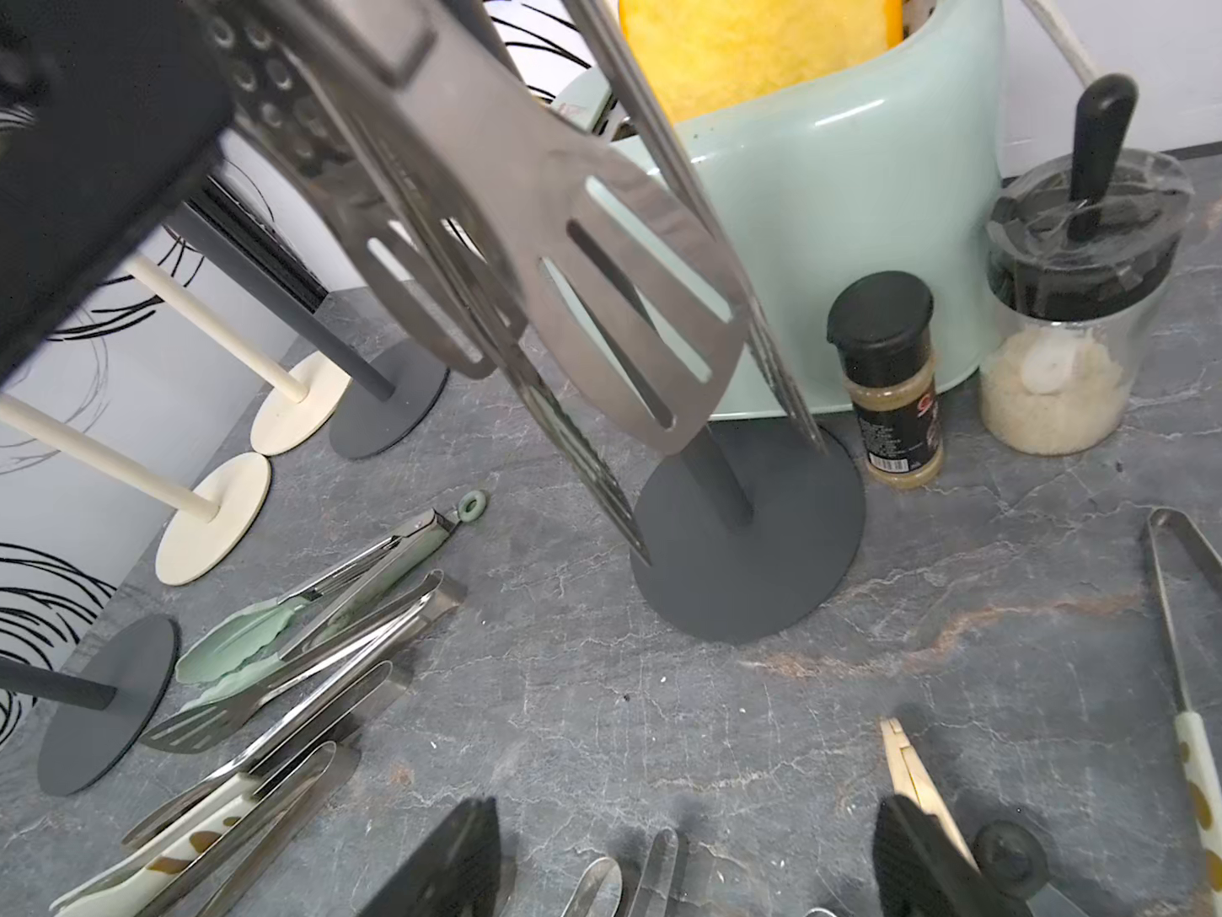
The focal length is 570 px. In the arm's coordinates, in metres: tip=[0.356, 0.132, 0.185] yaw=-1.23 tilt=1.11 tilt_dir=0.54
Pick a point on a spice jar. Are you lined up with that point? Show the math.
Spice jar: at (882, 307)
Spot straight below the gripper: (845, 886)
Offset right in the picture ≈ 0.058 m
Offset up in the picture ≈ 0.178 m
Picture right, in the arm's axes = (cos(yaw), sin(yaw)) = (cos(-1.23), sin(-1.23)) = (0.334, -0.942)
Picture up, in the arm's axes = (-sin(yaw), cos(yaw)) = (0.942, 0.334)
Move = offset right × picture right + offset up × picture up = 0.058 × (0.334, -0.942) + 0.178 × (0.942, 0.334) = (0.187, 0.005) m
Goal = tip + move = (0.356, 0.132) + (0.187, 0.005) = (0.543, 0.137) m
Distance to move = √(0.187² + 0.005²) = 0.187 m
Lined up (within 0.02 m)? 0.187 ≥ 0.02, so no
